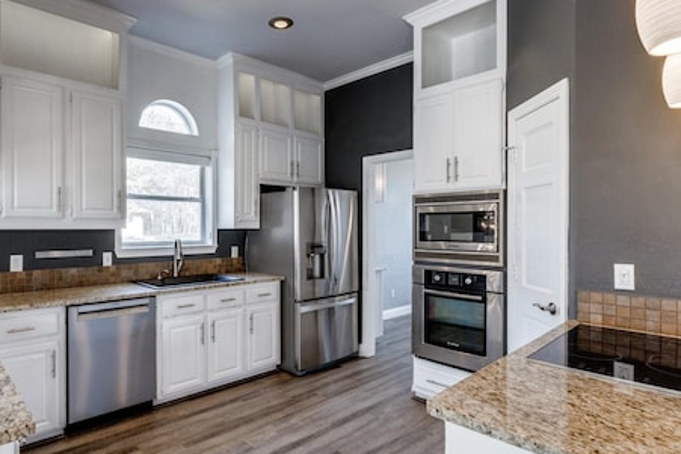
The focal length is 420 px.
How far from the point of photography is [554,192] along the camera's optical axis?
2309mm

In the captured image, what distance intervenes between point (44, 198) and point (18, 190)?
15 cm

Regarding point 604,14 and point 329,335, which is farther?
point 329,335

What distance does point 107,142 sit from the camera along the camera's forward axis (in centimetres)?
289

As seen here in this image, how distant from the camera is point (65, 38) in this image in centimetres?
297

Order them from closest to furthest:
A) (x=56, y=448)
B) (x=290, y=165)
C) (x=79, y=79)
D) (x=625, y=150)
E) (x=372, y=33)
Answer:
(x=625, y=150) → (x=56, y=448) → (x=79, y=79) → (x=372, y=33) → (x=290, y=165)

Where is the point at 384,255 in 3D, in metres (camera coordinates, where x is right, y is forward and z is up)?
(0.59, 6.25, -0.41)

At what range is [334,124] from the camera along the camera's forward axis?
4.67m

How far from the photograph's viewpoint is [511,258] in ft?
9.49

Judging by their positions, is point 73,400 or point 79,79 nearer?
point 73,400

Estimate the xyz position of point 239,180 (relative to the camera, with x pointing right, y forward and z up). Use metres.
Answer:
(-0.96, 3.84, 0.44)

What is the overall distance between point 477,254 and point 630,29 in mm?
1543

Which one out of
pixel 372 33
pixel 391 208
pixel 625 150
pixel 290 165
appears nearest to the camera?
pixel 625 150

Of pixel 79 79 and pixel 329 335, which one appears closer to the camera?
pixel 79 79

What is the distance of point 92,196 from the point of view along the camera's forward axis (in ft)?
9.21

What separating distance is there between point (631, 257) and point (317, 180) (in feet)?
10.3

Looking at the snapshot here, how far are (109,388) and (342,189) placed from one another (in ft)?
9.33

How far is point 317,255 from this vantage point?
12.9ft

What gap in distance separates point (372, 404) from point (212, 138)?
2.73 meters

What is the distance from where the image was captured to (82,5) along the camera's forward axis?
272cm

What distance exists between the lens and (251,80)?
408cm

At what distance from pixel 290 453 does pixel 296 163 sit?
276cm

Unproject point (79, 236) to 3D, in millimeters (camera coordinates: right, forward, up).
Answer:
(-2021, 3005, -71)
